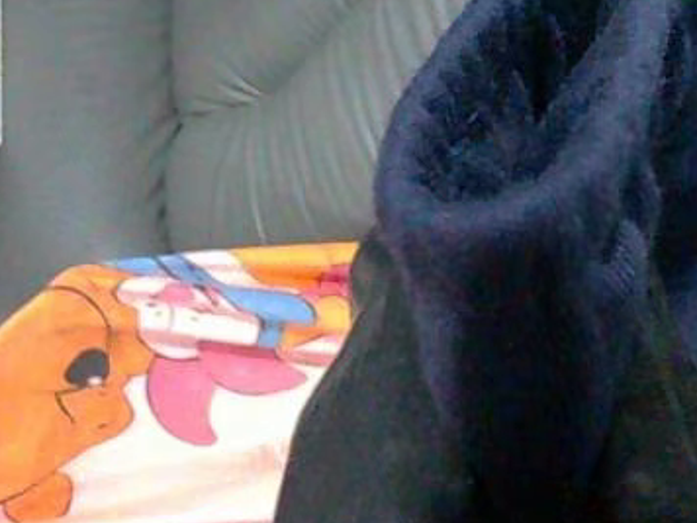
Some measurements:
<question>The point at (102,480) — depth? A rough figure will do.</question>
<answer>22 inches, roughly.</answer>
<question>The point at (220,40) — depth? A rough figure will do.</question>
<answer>33 inches, roughly.</answer>
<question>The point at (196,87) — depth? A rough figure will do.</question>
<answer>34 inches, roughly.</answer>
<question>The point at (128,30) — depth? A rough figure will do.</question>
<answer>35 inches, roughly.</answer>
